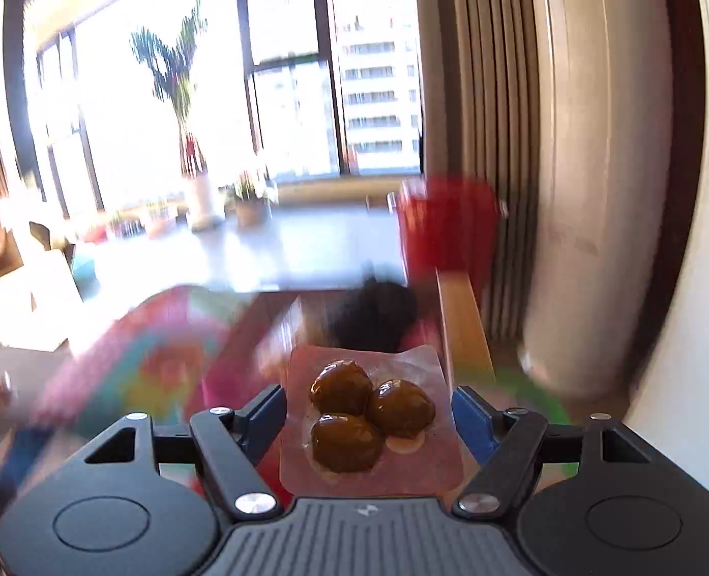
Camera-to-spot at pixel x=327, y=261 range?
2.077 meters
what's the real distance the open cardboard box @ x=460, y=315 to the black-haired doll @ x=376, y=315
0.131 meters
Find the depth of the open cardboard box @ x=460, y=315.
0.421 meters
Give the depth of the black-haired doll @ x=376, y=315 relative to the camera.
0.337 meters
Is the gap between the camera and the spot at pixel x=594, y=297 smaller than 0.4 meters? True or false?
false
